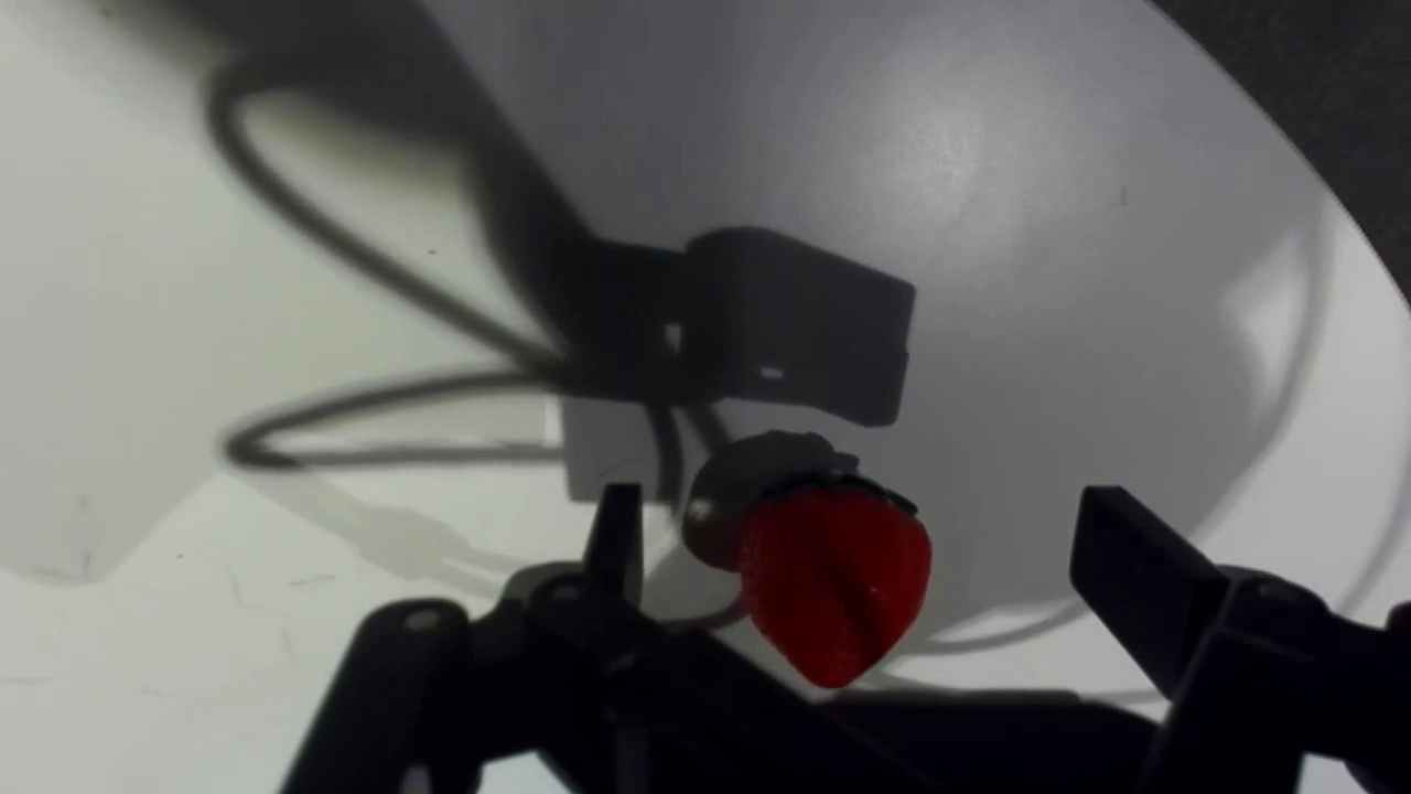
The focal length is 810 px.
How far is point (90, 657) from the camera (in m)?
0.21
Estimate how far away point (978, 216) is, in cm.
18.8
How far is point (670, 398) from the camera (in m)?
0.20
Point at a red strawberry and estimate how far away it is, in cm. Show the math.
Location: (835, 547)
Opposite edges: (764, 502), (900, 638)
Size in pixels = sqrt((900 - 764)^2 + (638 - 502)^2) = 192 px
Actual size ≈ 4.6 cm
Depth = focal length * actual size / size in pixels = 810 * 4.6 / 192 = 19.4 cm
